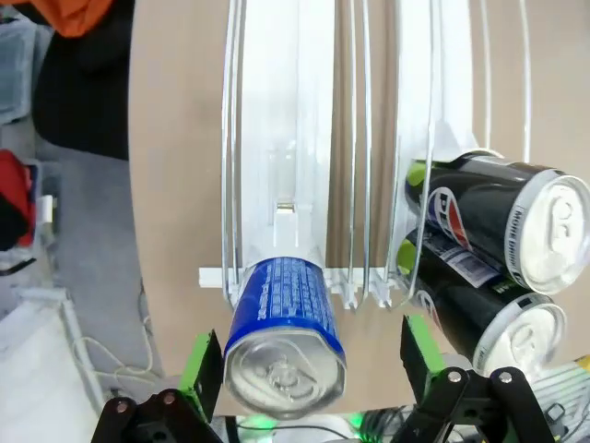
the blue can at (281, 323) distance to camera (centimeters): 12.2
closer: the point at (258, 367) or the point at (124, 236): point at (258, 367)
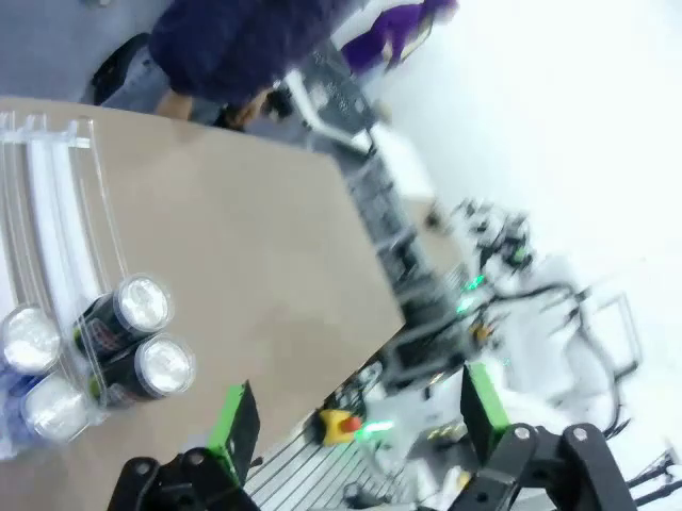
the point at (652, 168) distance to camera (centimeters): 290.6
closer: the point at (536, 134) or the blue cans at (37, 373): blue cans at (37, 373)
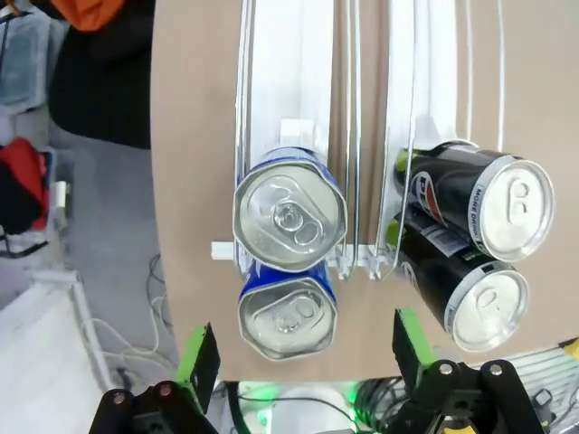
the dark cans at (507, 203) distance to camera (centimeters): 14.0
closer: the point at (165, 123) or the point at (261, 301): point at (261, 301)
